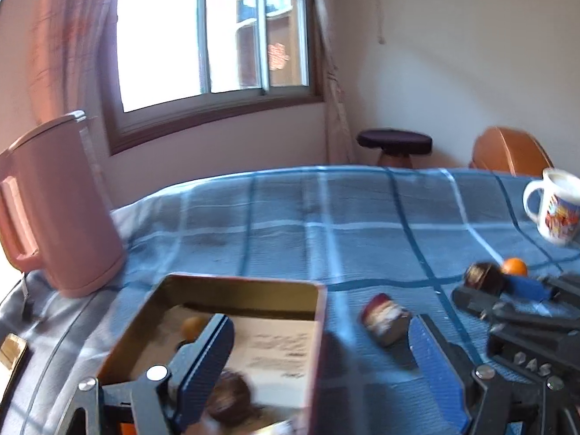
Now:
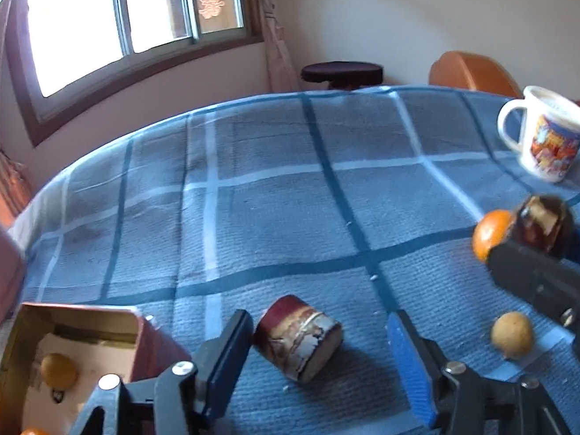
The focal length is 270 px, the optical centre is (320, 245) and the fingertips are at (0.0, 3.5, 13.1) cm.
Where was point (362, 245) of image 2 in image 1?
[430, 275]
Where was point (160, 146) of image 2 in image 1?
[282, 190]
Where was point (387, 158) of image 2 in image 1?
[445, 223]
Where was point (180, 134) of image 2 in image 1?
[299, 184]
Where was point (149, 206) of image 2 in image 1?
[277, 232]
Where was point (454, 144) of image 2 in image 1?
[490, 216]
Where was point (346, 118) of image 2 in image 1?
[417, 193]
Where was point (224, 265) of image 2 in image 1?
[345, 275]
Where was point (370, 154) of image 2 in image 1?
[434, 219]
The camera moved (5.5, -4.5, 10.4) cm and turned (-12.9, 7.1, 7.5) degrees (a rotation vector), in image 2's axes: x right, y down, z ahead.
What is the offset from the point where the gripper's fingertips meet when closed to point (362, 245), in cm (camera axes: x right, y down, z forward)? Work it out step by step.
In image 1: (430, 275)
Lens distortion: small
Without the rotation = (430, 275) rotated by (12.9, -7.1, -7.5) degrees = (392, 202)
Shift in y = 202 - 245 = -43 px
Pixels from centre = 202 - 245 = -43 px
Depth = (focal length * move down - pixels from centre * move ahead) / shift = (270 * (-4.5) - (-43) * 10.4) / (-43) = (-1215 - (-447.2)) / (-43) = -767.8 / (-43) = 17.9 cm
Right of the camera = (x - centre x) * depth / focal length = (362 - 320) * 17.9 / 270 = 2.8 cm
Down from the camera = (y - centre y) * depth / focal length = (245 - 245) * 17.9 / 270 = 0.0 cm
Offset = (right, down, depth) - fingertips = (2.8, 0.0, 17.9) - (0.0, 3.5, 13.1) = (2.8, -3.5, 4.8) cm
Would the fingertips close on that exact spot? no
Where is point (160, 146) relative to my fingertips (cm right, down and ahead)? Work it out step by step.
In image 1: (282, 190)
Lens distortion: too large to triangulate
Depth by eye: about 23.7 cm
Right of the camera: about -17.0 cm
Down from the camera: about -10.6 cm
Offset = (right, down, depth) - fingertips = (-17.0, -10.6, 23.7) - (0.0, 3.5, 13.1) = (-17.0, -14.1, 10.6) cm
Would the fingertips close on that exact spot? no
